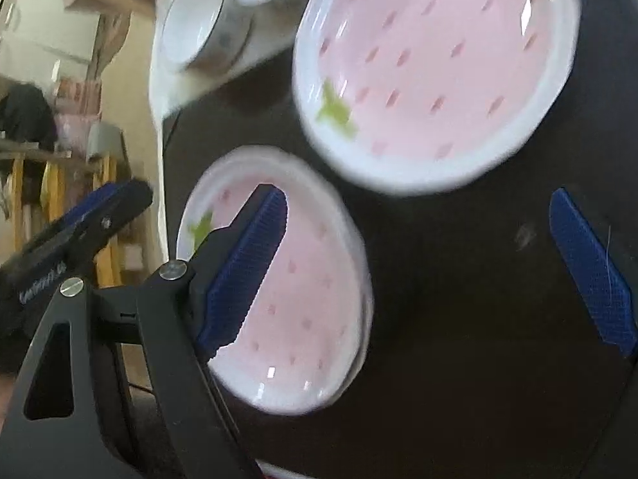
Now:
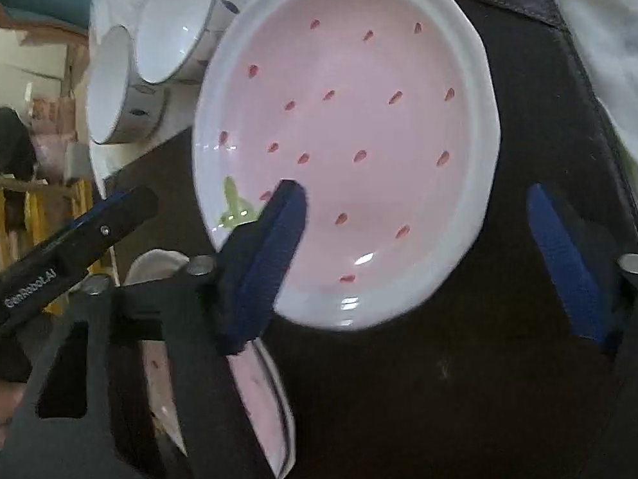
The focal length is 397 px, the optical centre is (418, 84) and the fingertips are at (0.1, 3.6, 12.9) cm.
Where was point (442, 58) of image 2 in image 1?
out of view
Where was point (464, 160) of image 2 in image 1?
[547, 46]
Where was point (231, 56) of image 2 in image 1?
out of view
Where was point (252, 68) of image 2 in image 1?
out of view
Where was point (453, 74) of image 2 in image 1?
out of view
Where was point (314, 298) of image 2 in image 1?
[411, 172]
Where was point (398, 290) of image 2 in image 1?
[488, 152]
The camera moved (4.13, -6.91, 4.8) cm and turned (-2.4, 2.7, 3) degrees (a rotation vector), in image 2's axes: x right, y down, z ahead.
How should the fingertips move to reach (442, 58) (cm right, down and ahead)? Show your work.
In image 1: out of view, so can't triangulate
Depth by eye ≈ 17.9 cm
Right of the camera = (x − centre x) × depth / focal length = (442 − 418) × 17.9 / 397 = 1.1 cm
Down from the camera = (y − centre y) × depth / focal length = (58 − 84) × 17.9 / 397 = -1.2 cm
Offset = (right, down, depth) − fingertips = (1.1, -1.2, 17.9) − (0.1, 3.6, 12.9) = (1.0, -4.8, 5.0) cm
Would closing now pinch that exact spot? no
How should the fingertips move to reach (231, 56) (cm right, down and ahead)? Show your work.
In image 1: out of view, so can't triangulate
Depth by eye ≈ 23.3 cm
Right of the camera ≈ -11.9 cm
Down from the camera ≈ -1.8 cm
Offset = (right, down, depth) − fingertips = (-11.9, -1.8, 23.3) − (0.1, 3.6, 12.9) = (-12.0, -5.4, 10.4) cm
Would closing now pinch that exact spot? no
